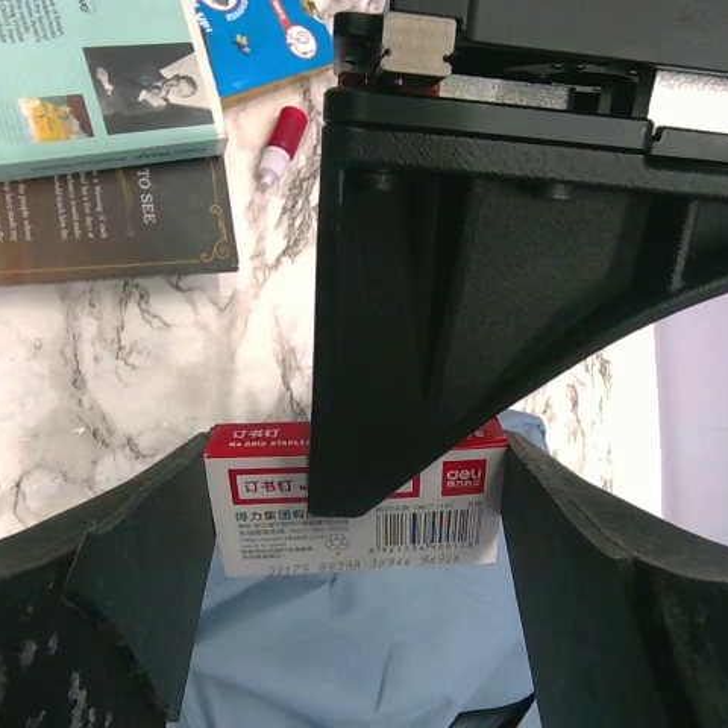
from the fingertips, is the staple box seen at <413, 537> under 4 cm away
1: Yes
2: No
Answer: 1
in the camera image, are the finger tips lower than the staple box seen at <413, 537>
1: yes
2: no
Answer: 2
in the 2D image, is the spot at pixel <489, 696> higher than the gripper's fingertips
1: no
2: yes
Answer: 1
